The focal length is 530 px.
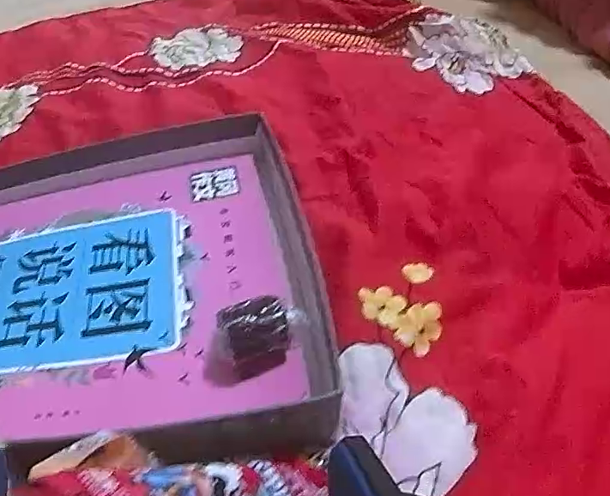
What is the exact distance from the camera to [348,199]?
0.324m

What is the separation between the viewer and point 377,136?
0.375 metres

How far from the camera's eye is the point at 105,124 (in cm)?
40.4

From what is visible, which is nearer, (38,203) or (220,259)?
(220,259)

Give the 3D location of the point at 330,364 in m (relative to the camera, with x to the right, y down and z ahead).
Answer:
(0.011, 0.047, 0.215)

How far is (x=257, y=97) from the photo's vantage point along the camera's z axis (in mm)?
424

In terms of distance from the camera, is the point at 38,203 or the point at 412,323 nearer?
the point at 412,323

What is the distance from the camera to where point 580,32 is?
545 millimetres

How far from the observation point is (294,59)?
0.463 meters

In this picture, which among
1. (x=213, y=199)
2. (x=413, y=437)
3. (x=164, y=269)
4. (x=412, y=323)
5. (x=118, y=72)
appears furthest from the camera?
(x=118, y=72)

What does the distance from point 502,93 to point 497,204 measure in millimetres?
186

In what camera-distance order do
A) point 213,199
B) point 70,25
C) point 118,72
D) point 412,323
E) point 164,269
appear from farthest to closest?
point 70,25
point 118,72
point 213,199
point 164,269
point 412,323

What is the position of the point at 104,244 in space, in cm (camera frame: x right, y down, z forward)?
(-12.3, -0.4, 30.8)

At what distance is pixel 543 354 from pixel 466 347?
0.132 feet

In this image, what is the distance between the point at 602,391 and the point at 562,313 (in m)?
0.057

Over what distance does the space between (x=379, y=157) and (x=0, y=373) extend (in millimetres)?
271

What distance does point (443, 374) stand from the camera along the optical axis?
0.759 feet

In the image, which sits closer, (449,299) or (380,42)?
(449,299)

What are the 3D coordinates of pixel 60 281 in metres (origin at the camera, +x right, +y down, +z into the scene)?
(-0.142, 0.018, 0.285)

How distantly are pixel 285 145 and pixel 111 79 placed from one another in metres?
0.215

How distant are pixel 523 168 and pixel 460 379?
0.191 m

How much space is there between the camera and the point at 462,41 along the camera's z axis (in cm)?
47.7

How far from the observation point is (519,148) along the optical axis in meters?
0.378
